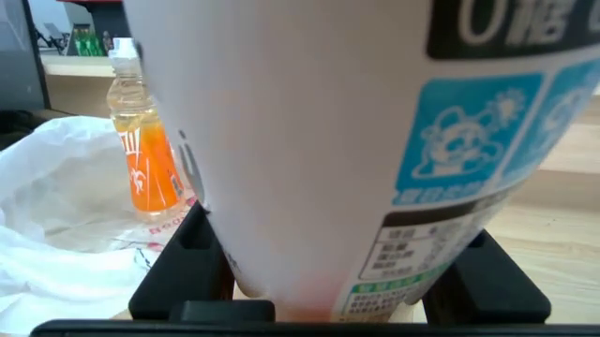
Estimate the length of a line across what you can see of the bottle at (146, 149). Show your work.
Real size: about 23.0 cm
Endpoints: (118, 39), (164, 218)
Apparent size = sqrt((164 - 118)^2 + (218 - 39)^2) = 185 px
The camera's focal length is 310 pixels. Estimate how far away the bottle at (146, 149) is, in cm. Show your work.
Depth = focal length * real size / apparent size = 310 * 23.0 / 185 = 38.5 cm
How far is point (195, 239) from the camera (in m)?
0.085
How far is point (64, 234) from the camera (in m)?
0.384
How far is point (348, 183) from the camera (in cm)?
4.8
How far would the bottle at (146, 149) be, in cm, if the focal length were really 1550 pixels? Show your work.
Depth = focal length * real size / apparent size = 1550 * 23.0 / 185 = 192.7 cm
